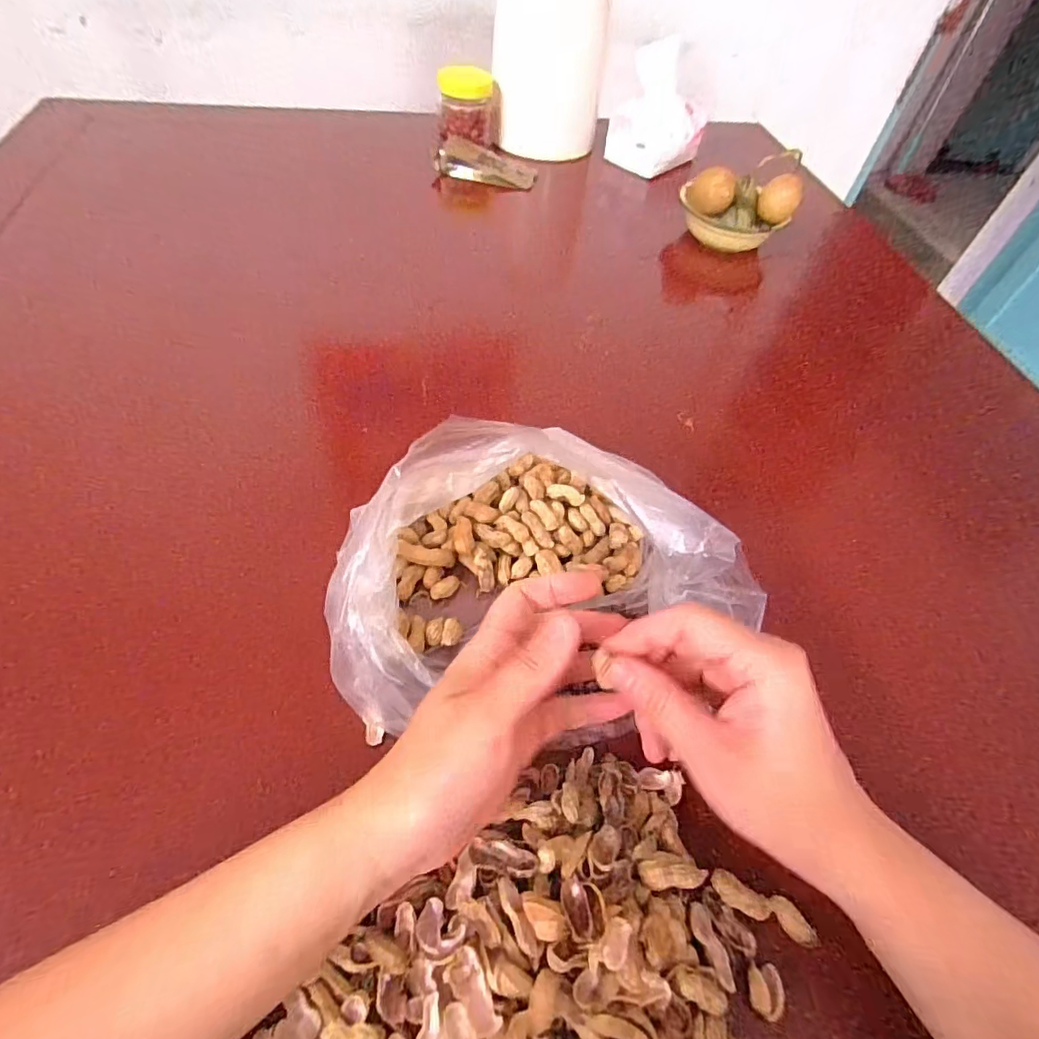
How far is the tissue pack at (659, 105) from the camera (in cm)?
75.3
